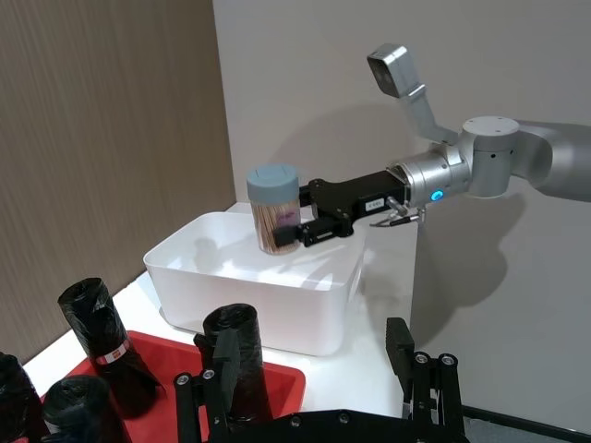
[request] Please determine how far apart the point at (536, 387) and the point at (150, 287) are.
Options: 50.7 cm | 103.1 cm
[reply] 103.1 cm
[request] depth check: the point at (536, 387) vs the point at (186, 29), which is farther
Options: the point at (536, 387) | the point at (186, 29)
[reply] the point at (536, 387)
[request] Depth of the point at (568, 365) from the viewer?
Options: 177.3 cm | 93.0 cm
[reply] 93.0 cm
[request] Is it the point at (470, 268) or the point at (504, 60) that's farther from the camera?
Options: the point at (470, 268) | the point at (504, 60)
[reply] the point at (470, 268)
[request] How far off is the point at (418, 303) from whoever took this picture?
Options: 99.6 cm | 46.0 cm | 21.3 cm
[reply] 99.6 cm
